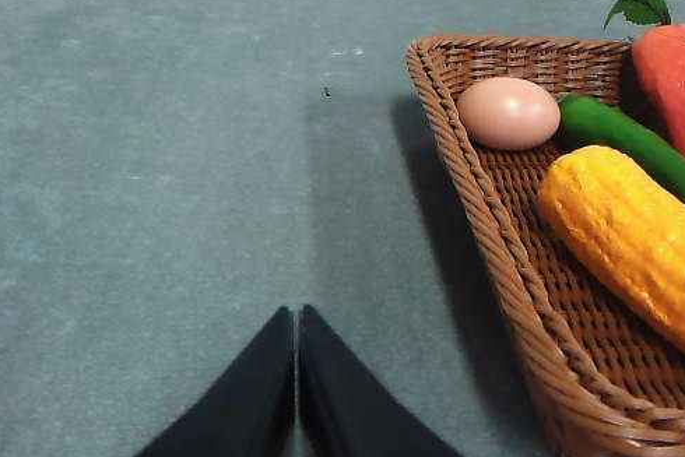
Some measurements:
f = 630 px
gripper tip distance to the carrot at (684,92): 335 millimeters.
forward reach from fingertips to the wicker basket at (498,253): 101 millimeters.
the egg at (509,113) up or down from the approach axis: Down.
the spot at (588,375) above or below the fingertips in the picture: Below.
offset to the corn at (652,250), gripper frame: 142 millimeters right, 49 millimeters down, 125 millimeters forward.
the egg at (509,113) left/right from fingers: 125 millimeters right.
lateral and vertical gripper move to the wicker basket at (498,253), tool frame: 72 millimeters right, 38 millimeters down.
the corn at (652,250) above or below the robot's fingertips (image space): Above.
